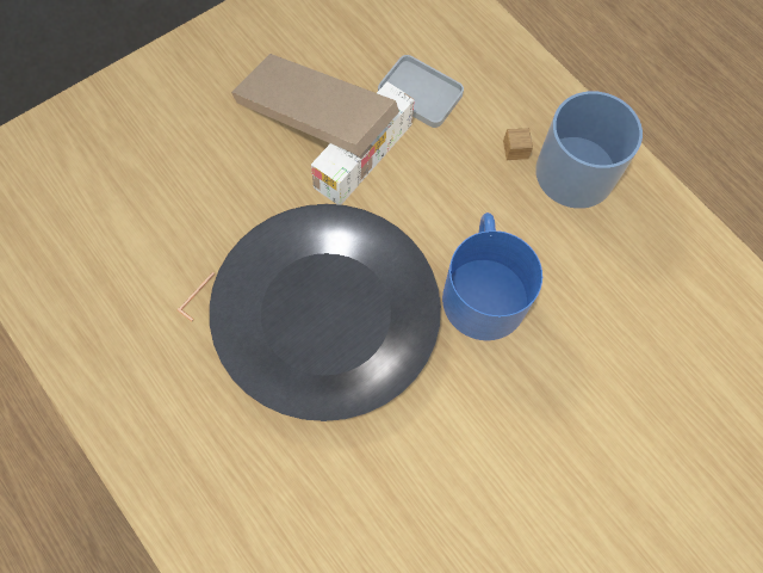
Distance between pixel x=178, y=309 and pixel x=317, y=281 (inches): 5.3 inches
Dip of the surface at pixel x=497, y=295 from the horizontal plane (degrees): 0 deg
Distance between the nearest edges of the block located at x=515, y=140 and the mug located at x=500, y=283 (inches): 3.6 inches
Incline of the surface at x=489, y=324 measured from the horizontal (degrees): 89 deg
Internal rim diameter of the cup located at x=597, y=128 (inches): 3.1 inches
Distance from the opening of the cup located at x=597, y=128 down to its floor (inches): 2.9 inches
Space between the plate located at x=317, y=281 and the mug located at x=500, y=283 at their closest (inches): 0.2 inches
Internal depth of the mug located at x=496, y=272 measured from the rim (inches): 2.4 inches
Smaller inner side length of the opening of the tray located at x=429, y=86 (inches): 2.2 inches
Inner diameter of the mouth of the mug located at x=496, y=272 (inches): 3.2 inches
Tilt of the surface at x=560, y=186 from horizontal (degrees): 89 deg
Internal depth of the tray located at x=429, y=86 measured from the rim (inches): 0.3 inches
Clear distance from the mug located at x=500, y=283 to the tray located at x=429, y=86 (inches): 5.2 inches
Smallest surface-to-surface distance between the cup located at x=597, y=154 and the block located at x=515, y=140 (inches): 0.3 inches
